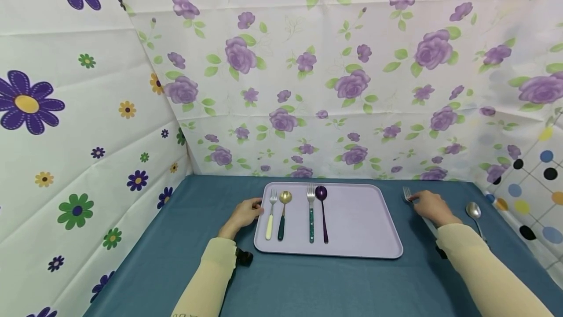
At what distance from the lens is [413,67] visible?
0.522 m

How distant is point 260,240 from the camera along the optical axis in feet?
1.882

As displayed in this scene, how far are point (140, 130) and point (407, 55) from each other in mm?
660

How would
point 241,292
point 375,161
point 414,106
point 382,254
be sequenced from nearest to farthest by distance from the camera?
point 241,292, point 382,254, point 414,106, point 375,161

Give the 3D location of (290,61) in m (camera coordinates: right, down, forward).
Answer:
(0.018, -0.262, 0.522)

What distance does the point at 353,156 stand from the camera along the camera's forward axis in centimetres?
72.1

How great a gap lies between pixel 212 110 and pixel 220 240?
389 millimetres

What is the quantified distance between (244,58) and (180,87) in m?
0.186

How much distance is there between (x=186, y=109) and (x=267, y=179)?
376 millimetres

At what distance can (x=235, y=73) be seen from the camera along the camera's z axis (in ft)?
1.821

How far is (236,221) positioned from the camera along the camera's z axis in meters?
0.535

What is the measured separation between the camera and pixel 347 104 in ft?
1.946

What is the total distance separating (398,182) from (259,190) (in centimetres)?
48.3

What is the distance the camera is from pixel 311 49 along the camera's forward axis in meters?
0.501

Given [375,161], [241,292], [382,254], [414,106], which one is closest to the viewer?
[241,292]

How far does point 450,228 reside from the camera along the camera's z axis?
0.445m

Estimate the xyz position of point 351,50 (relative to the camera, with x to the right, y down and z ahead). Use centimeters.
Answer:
(15.9, -28.0, 50.0)

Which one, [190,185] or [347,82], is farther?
[190,185]

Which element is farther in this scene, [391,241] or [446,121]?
[446,121]

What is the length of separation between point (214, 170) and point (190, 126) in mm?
203

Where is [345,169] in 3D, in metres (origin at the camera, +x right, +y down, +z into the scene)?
(0.217, 0.040, 0.757)

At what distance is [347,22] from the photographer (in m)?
0.465

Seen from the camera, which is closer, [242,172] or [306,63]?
[306,63]
